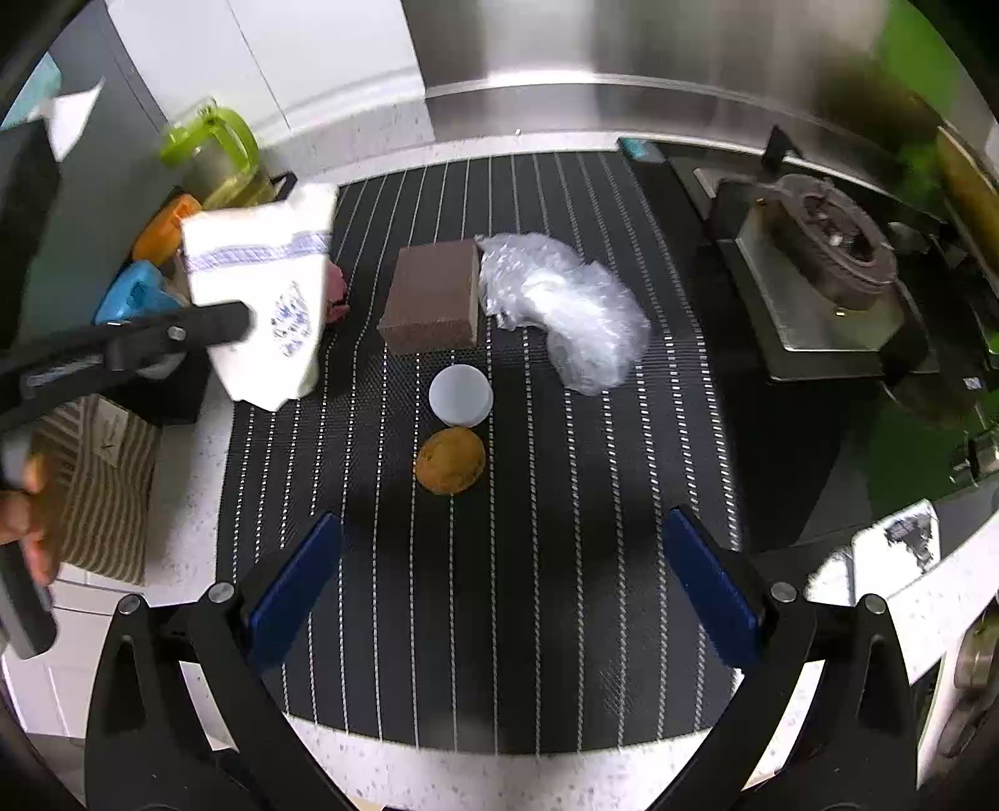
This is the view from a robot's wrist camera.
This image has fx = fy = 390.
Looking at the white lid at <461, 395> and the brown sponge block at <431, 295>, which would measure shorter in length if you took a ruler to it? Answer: The white lid
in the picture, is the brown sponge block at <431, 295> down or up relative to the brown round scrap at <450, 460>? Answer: Up
